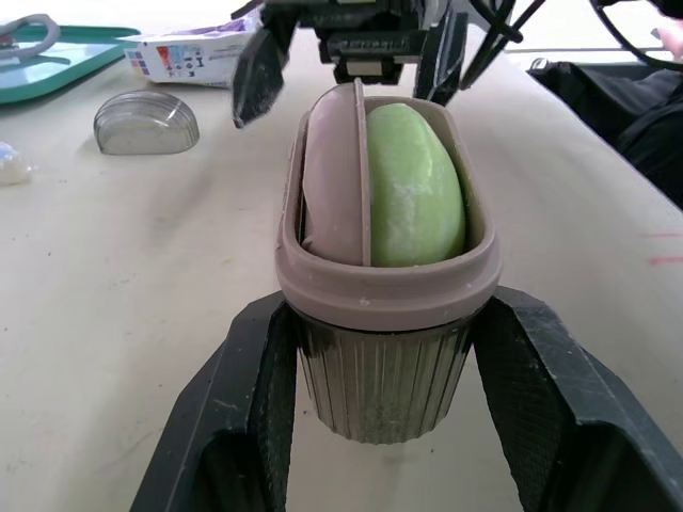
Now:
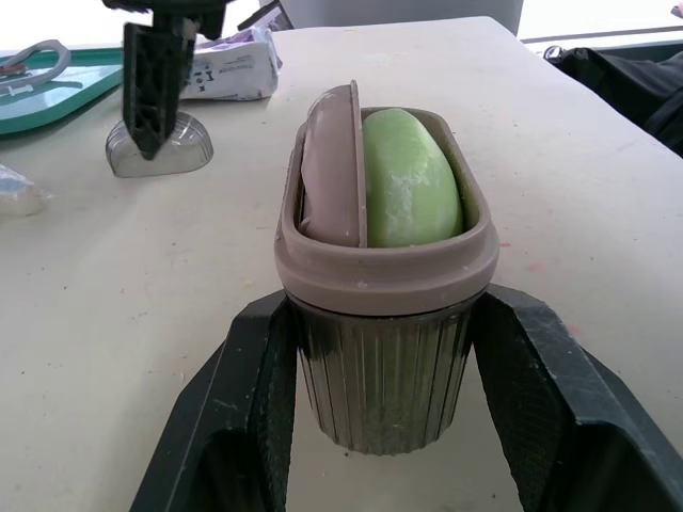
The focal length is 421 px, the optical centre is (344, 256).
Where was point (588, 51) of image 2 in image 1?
[571, 66]
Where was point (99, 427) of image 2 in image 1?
[79, 382]
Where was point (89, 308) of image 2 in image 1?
[71, 275]
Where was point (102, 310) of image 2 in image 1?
[85, 278]
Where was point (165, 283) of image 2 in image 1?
[147, 255]
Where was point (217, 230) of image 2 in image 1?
[199, 210]
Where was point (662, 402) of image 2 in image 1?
hidden
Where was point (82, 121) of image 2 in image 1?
[69, 97]
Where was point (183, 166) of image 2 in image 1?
[169, 148]
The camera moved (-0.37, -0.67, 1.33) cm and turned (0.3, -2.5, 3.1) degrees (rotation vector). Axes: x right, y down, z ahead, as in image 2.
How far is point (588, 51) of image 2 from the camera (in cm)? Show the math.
In image 1: (571, 66)
Lens distortion: small
With the camera's turn undone = (571, 66) rotated by (-0.3, 2.5, -3.1) degrees = (584, 51)
Disparity in x = 584 − 588 = -4 px, too small to triangulate
Depth by eye ≈ 85.6 cm
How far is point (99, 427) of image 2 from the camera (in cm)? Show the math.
In image 1: (79, 382)
Lens distortion: small
With the camera's turn undone = (79, 382) rotated by (-0.3, 2.5, -3.1) degrees = (111, 394)
Disparity in y = 394 − 427 = -33 px
Pixels from centre = 394 − 256 = 138 px
Depth = (focal length × move down − pixels from centre × move ahead) / disparity = (421 × (-0.67) − 138 × 1.33) / (-33) = (-282.07 − 183.54) / (-33) = -465.61 / (-33) = 14.1 cm
